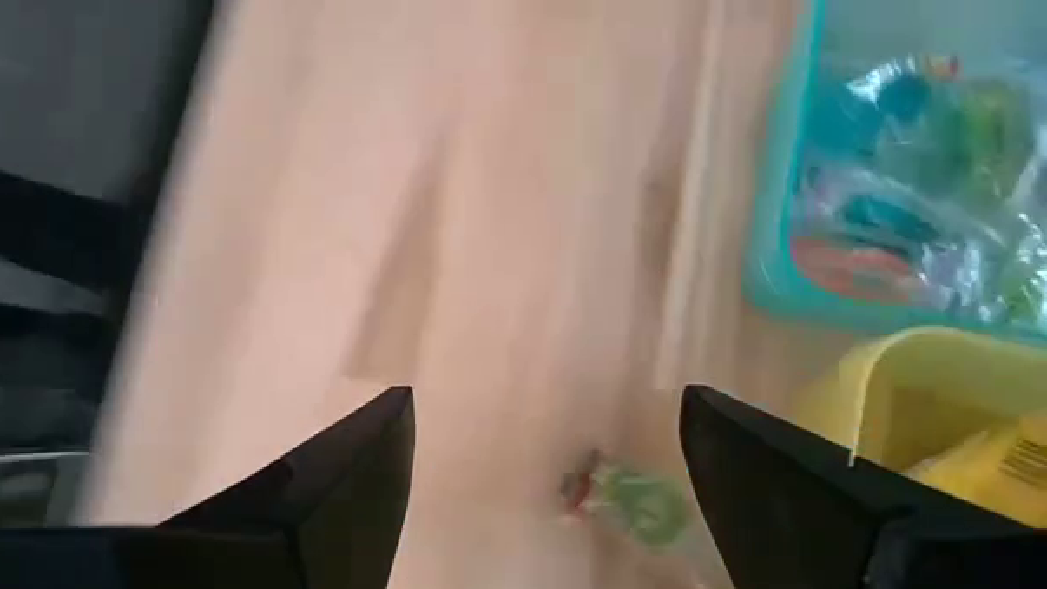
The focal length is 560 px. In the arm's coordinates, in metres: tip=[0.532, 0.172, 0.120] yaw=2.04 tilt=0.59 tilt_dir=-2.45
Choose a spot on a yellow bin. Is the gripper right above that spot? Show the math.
Yellow bin: pixel (933, 383)
Where the gripper would land: (572, 422)
Gap right in the picture ~ 0.122 m
Gap up in the picture ~ 0.013 m
Picture right, in the arm's axes = (cos(yaw), sin(yaw)) = (cos(2.04), sin(2.04)) = (-0.452, 0.892)
Picture up, in the arm's axes = (-sin(yaw), cos(yaw)) = (-0.892, -0.452)
Move = gap right * picture right + gap up * picture up = 0.122 * (-0.452, 0.892) + 0.013 * (-0.892, -0.452) = (-0.067, 0.103) m
Target = tip + move = (0.532, 0.172) + (-0.067, 0.103) = (0.465, 0.275) m
Distance to move = sqrt((-0.067)**2 + 0.103**2) = 0.123 m
Lined up (within 0.02 m)? 0.123 >= 0.02, so no
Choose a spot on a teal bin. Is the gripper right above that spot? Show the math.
Teal bin: pixel (875, 32)
Where the gripper would land: (572, 422)
Gap right in the picture ~ 0.112 m
Gap up in the picture ~ 0.137 m
Picture right, in the arm's axes = (cos(yaw), sin(yaw)) = (cos(2.04), sin(2.04)) = (-0.452, 0.892)
Picture up, in the arm's axes = (-sin(yaw), cos(yaw)) = (-0.892, -0.452)
Move = gap right * picture right + gap up * picture up = 0.112 * (-0.452, 0.892) + 0.137 * (-0.892, -0.452) = (-0.173, 0.038) m
Target = tip + move = (0.532, 0.172) + (-0.173, 0.038) = (0.359, 0.210) m
Distance to move = sqrt((-0.173)**2 + 0.038**2) = 0.177 m
Lined up (within 0.02 m)? 0.177 >= 0.02, so no
